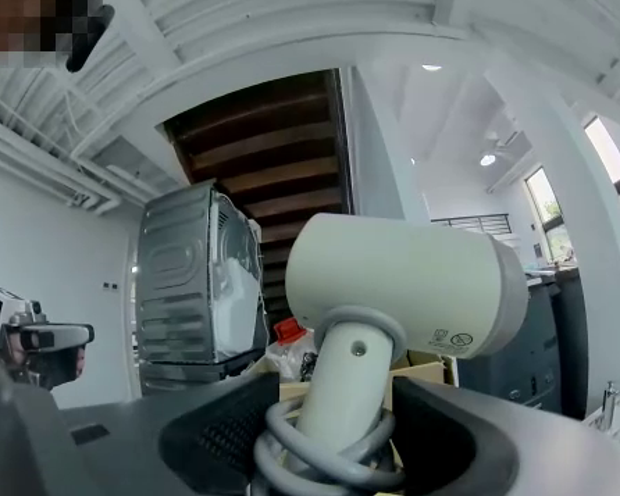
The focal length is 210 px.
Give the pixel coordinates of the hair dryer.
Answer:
[405,282]

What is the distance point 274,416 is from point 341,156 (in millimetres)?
1705

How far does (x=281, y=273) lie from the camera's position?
2573mm

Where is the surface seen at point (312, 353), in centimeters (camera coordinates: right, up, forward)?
(0.0, -35.9, 65.7)

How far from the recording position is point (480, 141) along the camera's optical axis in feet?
13.63

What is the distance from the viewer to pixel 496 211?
5.12 m

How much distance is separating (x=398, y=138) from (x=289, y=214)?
1259 mm

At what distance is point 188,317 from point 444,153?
6.67m

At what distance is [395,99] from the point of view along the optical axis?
375.6cm

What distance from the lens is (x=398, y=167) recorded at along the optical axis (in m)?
0.77

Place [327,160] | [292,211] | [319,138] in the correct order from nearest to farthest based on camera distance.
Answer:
[319,138], [327,160], [292,211]

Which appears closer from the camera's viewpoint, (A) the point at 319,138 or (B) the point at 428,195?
(A) the point at 319,138

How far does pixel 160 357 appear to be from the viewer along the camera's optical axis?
77.0cm

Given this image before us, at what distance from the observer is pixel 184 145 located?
1526mm

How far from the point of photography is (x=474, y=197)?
5454 millimetres

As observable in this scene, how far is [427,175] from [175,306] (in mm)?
6961

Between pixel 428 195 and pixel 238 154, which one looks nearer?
pixel 238 154

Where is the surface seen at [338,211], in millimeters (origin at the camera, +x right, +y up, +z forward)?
(262, 342, 1954)
